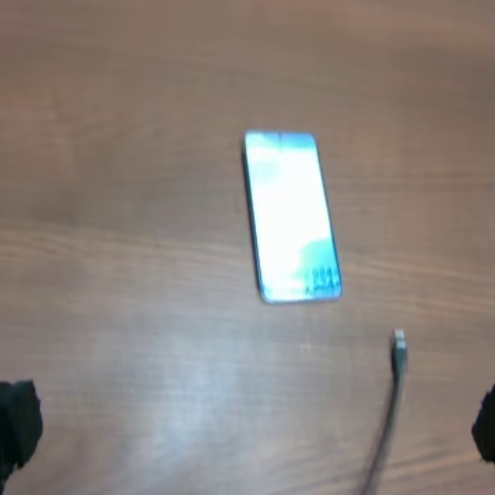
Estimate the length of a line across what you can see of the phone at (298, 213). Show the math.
Real span ≈ 7.4 cm
Edges: (251, 220), (328, 209)
Span in pixels = √((328 − 251)² + (220 − 209)²) = 78 px
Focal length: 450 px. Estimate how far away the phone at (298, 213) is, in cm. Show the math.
Depth = focal length × real span / span in pixels = 450 × 7.4 / 78 = 42.7 cm
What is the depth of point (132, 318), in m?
0.35
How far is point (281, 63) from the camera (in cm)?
48.5
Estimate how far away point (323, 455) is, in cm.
34.9
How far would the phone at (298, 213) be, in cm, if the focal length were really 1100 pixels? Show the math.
Depth = focal length × real span / span in pixels = 1100 × 7.4 / 78 = 104.4 cm
